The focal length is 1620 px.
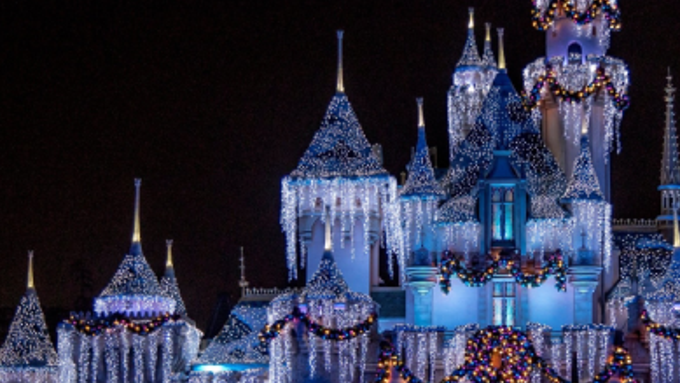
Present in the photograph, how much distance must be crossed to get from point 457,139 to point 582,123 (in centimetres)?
392

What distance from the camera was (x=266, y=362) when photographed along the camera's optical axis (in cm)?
4036

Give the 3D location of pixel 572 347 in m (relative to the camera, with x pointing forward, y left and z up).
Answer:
(37.31, -5.39, -3.61)

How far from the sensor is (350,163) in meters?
41.4

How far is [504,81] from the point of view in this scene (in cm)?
4262

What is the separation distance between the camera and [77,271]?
6385 cm

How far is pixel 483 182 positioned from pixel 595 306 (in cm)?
430

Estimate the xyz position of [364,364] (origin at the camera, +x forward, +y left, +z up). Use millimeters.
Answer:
(37766, -568, -4031)

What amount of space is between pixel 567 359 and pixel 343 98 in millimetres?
9438

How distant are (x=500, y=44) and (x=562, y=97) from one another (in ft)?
12.0

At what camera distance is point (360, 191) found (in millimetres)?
41186

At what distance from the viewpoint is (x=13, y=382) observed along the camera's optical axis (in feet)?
138

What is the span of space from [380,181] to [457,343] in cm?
525

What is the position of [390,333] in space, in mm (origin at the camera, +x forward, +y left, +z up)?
(38860, -1213, -3396)

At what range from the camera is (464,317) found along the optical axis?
40.0 meters

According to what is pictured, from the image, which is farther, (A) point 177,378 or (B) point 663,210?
(B) point 663,210

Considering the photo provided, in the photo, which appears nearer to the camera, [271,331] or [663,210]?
[271,331]

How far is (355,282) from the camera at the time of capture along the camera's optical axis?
41.3 m

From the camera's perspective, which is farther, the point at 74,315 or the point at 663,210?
the point at 663,210

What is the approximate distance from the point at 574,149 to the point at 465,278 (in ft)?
19.9

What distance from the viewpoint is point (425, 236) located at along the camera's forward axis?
133 feet
